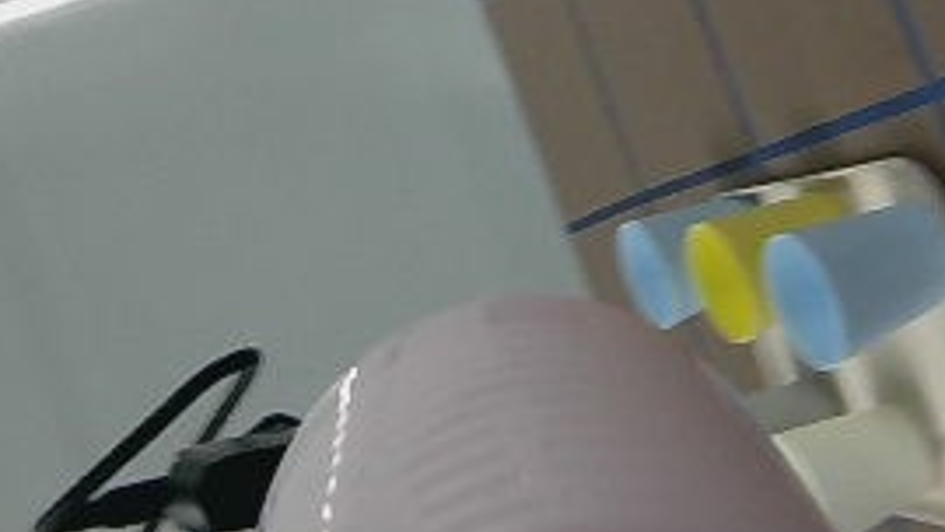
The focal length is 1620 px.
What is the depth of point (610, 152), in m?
1.36
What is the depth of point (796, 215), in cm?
98.5
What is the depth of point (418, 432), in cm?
15.3
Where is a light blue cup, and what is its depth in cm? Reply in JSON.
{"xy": [855, 278], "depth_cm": 85.2}
